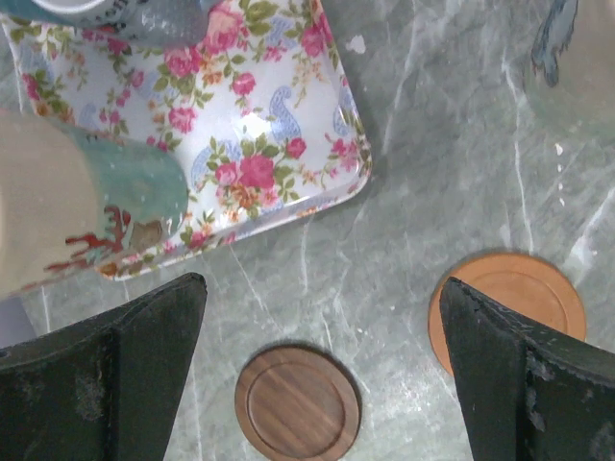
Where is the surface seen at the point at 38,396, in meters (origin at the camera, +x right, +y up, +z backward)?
(-0.044, -0.028, -0.071)

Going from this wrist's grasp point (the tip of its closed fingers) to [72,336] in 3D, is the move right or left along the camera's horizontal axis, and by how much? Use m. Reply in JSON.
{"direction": "left", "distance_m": 0.055}

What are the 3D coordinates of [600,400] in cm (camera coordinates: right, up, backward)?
(4.1, -2.4, -5.5)

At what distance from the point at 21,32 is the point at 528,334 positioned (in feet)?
1.236

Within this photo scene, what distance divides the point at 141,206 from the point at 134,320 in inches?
5.98

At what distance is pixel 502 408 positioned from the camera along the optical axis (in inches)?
3.52

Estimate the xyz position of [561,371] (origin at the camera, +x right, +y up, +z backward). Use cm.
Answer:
(4.2, -2.3, -6.5)

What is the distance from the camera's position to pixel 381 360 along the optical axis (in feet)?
0.889

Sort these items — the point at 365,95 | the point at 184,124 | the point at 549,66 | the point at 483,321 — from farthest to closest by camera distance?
the point at 184,124 → the point at 365,95 → the point at 549,66 → the point at 483,321

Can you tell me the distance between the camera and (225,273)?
0.296 metres

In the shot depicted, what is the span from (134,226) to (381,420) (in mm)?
199

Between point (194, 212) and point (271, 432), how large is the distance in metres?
0.163

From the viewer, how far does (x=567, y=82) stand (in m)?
0.157

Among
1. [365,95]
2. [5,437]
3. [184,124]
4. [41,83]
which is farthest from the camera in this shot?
[41,83]

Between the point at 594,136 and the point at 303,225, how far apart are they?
0.179 metres

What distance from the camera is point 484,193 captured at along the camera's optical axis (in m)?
0.243

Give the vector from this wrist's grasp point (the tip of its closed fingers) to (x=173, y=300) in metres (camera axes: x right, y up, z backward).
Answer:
(-0.044, -0.002, 0.024)

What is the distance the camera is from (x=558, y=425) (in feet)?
0.216

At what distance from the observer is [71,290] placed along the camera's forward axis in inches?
13.13

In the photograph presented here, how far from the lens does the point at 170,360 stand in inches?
4.83

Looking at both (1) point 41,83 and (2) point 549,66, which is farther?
(1) point 41,83

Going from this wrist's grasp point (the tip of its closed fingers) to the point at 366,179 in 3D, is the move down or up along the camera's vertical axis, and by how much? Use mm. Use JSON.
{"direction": "up", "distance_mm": 49}

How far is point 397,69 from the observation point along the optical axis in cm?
25.0

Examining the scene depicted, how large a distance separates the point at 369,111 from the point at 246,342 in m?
0.178

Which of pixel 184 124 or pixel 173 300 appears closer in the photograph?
pixel 173 300

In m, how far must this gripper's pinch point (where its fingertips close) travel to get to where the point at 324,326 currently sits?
0.138

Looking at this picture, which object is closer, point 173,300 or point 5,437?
point 5,437
